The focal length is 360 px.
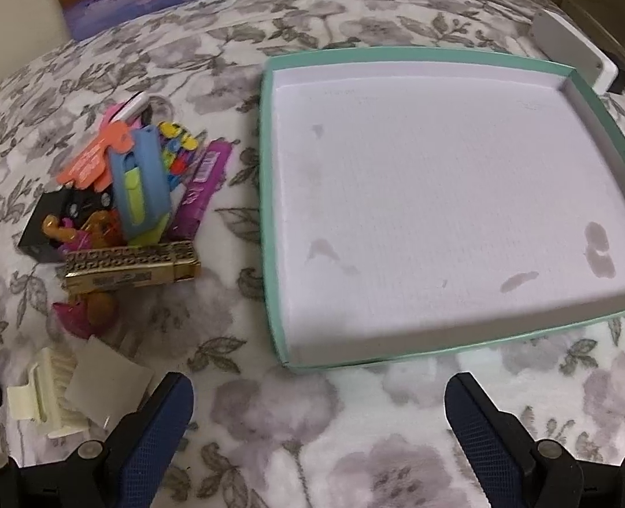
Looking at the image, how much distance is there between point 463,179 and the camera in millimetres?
221

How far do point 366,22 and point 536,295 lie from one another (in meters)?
0.316

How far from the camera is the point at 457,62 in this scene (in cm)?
25.5

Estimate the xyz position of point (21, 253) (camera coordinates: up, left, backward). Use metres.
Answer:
(0.006, 0.255, -0.233)

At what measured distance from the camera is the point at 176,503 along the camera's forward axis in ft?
0.492

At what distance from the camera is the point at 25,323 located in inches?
8.07

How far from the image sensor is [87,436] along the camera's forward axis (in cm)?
16.7

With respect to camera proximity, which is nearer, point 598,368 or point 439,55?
point 598,368

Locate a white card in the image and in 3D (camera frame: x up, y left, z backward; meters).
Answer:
[105,379], at (-0.065, 0.112, -0.159)

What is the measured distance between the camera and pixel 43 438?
166 mm

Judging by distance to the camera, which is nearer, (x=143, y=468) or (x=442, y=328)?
(x=143, y=468)

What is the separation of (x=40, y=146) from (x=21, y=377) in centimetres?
25.2

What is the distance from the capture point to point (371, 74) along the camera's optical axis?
0.269 meters

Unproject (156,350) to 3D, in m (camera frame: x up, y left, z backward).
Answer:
(-0.056, 0.092, -0.191)

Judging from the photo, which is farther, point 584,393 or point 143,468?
point 584,393

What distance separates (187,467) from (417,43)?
0.396 m

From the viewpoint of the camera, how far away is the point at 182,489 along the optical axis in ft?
0.505

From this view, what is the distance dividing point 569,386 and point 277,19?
0.414 m
